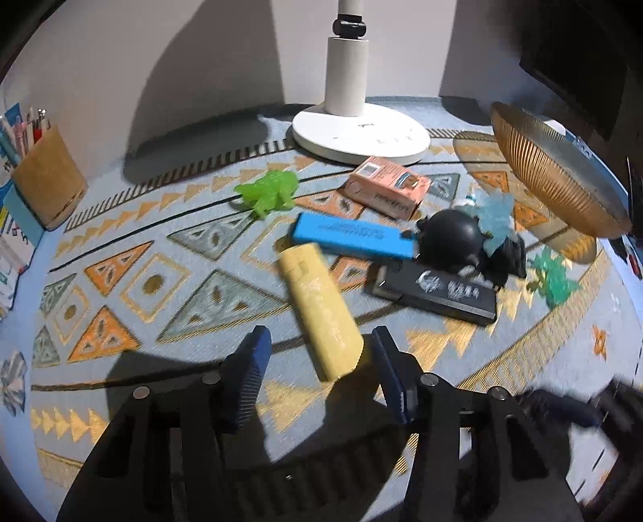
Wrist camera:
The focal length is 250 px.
the yellow lighter seen at (336,337) width across (cm):
2.4
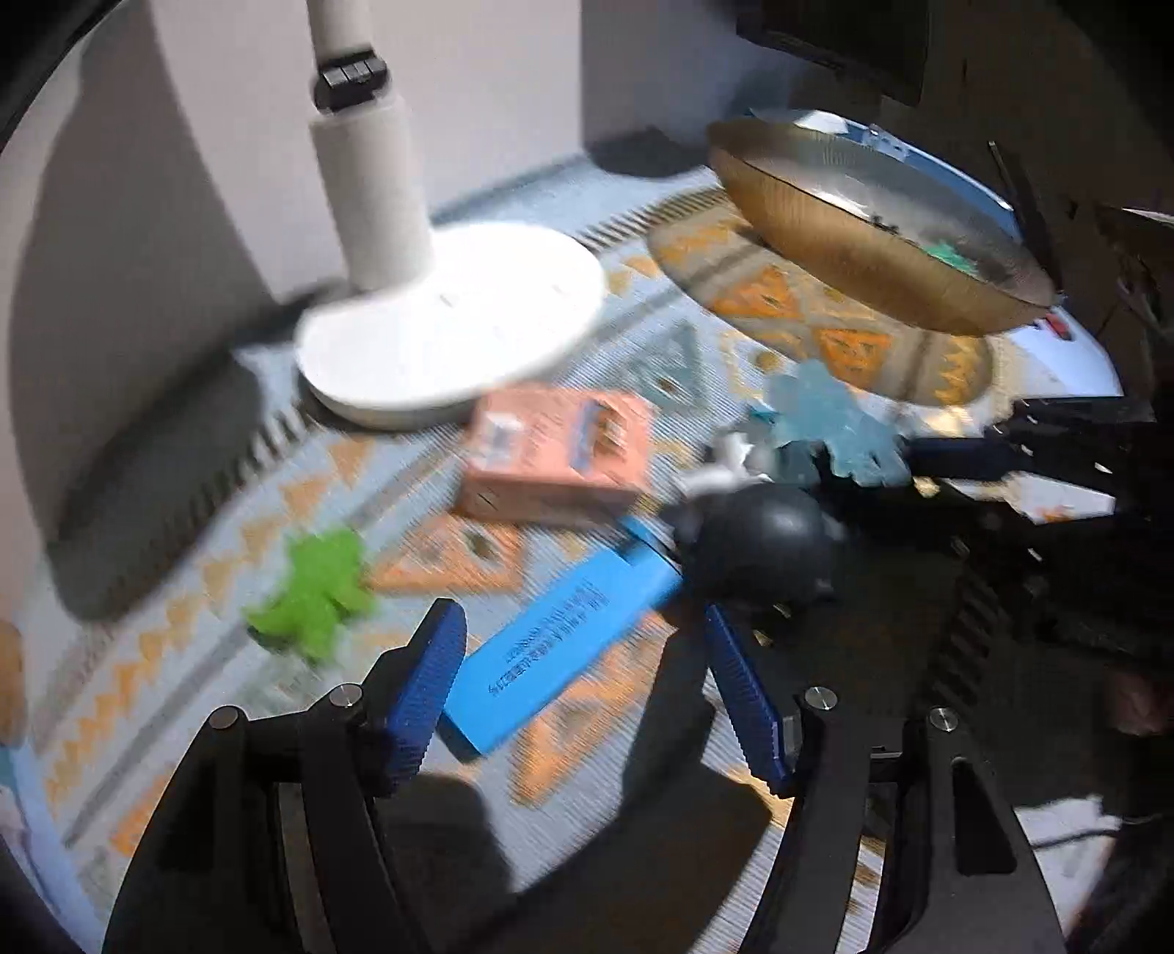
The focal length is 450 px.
the blue lighter seen at (593,604) width across (cm):
2.3
